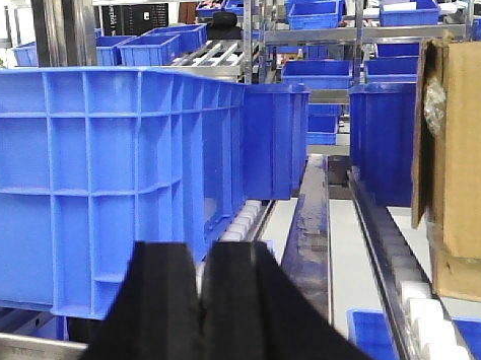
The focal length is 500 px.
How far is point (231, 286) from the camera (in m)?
0.096
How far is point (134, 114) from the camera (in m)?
0.323
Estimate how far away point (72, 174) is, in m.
0.337
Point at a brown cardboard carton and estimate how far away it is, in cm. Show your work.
Pixel: (473, 159)
Endpoints: (467, 42), (467, 299)
Size in pixels = 299 - 42 = 257 px
True size ≈ 19.9 cm
Depth = focal length × true size / size in pixels = 500 × 19.9 / 257 = 38.7 cm
